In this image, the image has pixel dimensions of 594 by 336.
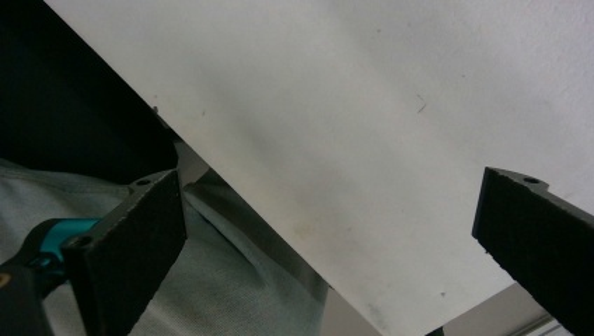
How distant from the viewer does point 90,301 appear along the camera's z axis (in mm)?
59

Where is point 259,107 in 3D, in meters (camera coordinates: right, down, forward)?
(-0.019, -0.031, 0.158)

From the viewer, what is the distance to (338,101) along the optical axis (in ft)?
0.503

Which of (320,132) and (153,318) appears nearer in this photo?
(320,132)

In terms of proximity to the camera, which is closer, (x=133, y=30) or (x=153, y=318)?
(x=133, y=30)

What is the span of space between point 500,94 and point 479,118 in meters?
0.014

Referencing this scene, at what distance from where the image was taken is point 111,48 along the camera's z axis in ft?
0.525

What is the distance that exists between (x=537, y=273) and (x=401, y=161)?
86 millimetres

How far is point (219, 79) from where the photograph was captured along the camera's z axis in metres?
0.158

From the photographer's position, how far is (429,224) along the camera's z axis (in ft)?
0.531

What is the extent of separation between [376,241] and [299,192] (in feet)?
0.165

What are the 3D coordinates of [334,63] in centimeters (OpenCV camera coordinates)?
(1.9, -5.1, 15.0)

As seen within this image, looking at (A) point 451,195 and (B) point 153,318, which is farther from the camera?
(B) point 153,318

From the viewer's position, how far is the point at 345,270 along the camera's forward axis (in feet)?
0.567

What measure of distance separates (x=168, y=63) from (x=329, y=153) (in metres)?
0.096

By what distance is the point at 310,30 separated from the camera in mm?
148

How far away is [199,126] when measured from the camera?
0.164 metres

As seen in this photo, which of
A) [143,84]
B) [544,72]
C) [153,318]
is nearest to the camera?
[544,72]

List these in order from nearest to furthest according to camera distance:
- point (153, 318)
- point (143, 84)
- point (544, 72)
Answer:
point (544, 72) → point (143, 84) → point (153, 318)

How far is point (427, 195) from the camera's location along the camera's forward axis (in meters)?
0.159

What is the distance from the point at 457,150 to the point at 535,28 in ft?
0.207

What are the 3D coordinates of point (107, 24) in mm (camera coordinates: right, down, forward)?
(-99, -75, 158)

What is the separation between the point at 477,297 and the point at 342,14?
6.56 inches
